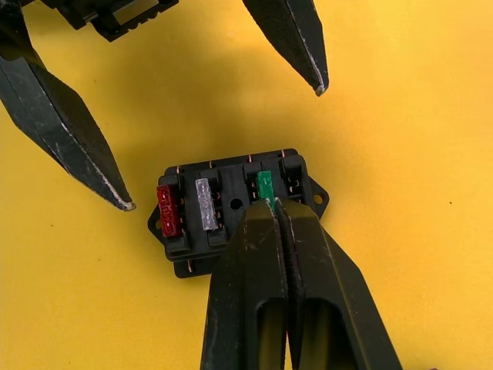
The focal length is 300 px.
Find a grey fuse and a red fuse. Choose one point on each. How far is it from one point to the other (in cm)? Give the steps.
Grey fuse: pixel (208, 213), depth ≈ 11.4 cm
Red fuse: pixel (170, 220), depth ≈ 11.4 cm
Difference across the image ≈ 1.5 cm
Depth difference = 11.4 − 11.4 = 0.0 cm
Total distance = √(difference across the image² + depth difference²) = √(1.5² + 0.0²) = 1.5 cm
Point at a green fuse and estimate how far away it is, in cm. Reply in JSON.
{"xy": [264, 177], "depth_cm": 11.2}
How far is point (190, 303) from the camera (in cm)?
13.2
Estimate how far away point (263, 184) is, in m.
0.112
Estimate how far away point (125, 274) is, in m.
0.135
